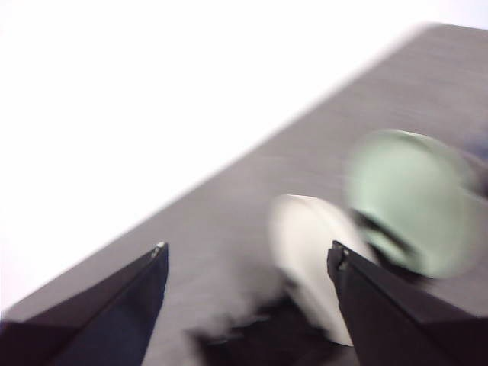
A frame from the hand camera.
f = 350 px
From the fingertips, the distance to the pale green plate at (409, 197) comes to 44.8 cm.
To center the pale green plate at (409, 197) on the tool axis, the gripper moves 23.5 cm right and 12.8 cm down.
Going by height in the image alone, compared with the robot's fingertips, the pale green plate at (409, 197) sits higher.
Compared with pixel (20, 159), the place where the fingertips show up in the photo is lower.
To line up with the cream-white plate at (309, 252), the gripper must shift right.
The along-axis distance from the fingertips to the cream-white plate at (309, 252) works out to 33.7 cm.
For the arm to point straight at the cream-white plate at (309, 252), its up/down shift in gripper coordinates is 20.9 cm down.
